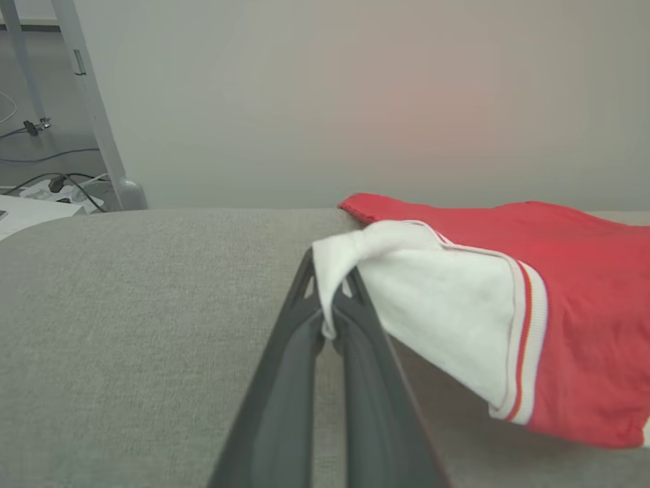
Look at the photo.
**Question:** How far into the scene is the spot at pixel (108, 148), counting from the camera?
**Answer:** 53.2 cm

**Question:** Which is nearer to the camera, would you say: the spot at pixel (30, 386) or the spot at pixel (525, 334)?
**Answer:** the spot at pixel (525, 334)

**Question:** For the spot at pixel (421, 123) and the spot at pixel (103, 360), whose distance to the camera is larger?
**Answer:** the spot at pixel (421, 123)

**Question:** So how far is the spot at pixel (30, 386) from the spot at pixel (398, 167)?
**Answer:** 55.4 cm

**Question:** Find the depth of the spot at pixel (506, 104).
**Answer:** 52.4 cm

**Question:** i need the depth for the spot at pixel (398, 167)
**Answer:** 59.0 cm

**Question:** Q: distance between the spot at pixel (421, 123) and the spot at pixel (506, 104)?
**Answer:** 13.6 cm

**Question:** dist the spot at pixel (525, 334) to the spot at pixel (108, 148)?
**Answer:** 62.5 cm

